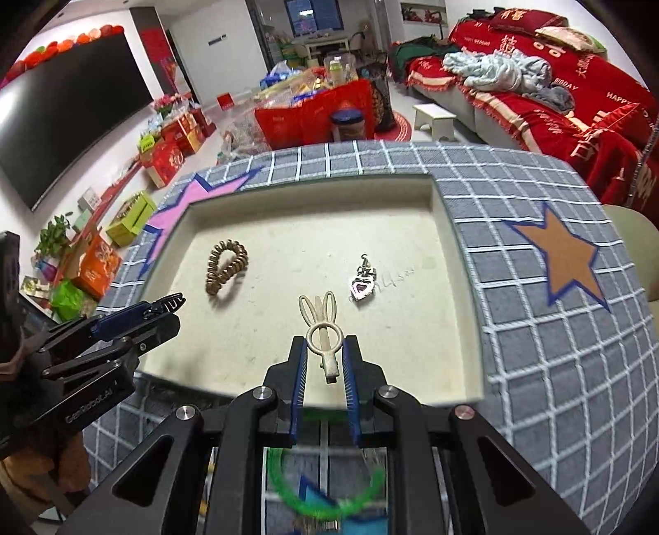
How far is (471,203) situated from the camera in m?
0.237

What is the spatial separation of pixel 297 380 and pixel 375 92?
871mm

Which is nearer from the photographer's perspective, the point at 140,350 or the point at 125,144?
the point at 140,350

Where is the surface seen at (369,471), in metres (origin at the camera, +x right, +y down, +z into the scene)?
(0.030, 0.121, 0.126)

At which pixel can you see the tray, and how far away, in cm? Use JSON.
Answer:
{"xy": [312, 185], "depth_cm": 24.9}

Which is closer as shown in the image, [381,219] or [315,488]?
[315,488]

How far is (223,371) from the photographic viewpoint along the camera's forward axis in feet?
0.596

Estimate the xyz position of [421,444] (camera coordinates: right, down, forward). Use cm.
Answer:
(2.5, 4.1, 5.1)

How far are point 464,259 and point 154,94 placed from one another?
11.154 feet

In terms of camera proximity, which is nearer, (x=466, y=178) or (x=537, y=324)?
(x=537, y=324)

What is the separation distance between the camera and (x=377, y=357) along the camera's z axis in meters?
0.167

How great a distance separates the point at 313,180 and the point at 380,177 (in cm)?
6.9

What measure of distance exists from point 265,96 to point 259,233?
874 millimetres

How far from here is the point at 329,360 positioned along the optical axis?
0.121 meters

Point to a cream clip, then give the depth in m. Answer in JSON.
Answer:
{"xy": [323, 333], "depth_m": 0.130}

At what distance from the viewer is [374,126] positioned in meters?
0.708

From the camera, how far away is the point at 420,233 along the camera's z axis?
0.730ft

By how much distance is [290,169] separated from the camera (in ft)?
1.121

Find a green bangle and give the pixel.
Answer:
[325,489]

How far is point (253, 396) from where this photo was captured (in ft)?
0.237
